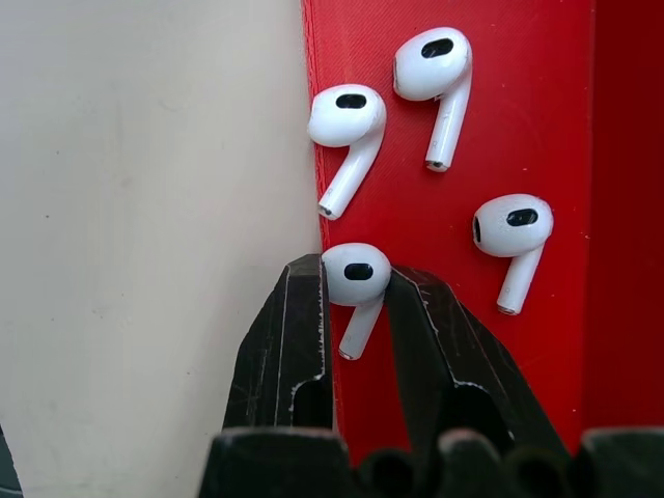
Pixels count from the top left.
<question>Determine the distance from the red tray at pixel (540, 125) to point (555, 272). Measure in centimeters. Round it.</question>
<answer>4 centimeters</answer>
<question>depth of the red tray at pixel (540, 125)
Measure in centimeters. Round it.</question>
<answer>11 centimeters</answer>
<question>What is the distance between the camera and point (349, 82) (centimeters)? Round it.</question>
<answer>10 centimeters</answer>
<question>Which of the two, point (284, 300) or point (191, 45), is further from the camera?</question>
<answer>point (191, 45)</answer>
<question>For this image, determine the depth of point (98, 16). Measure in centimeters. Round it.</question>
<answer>11 centimeters</answer>
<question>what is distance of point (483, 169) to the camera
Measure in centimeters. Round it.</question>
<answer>11 centimeters</answer>
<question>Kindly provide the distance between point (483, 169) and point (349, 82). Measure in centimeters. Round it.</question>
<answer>4 centimeters</answer>
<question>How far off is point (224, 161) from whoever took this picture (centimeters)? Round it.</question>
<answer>11 centimeters</answer>
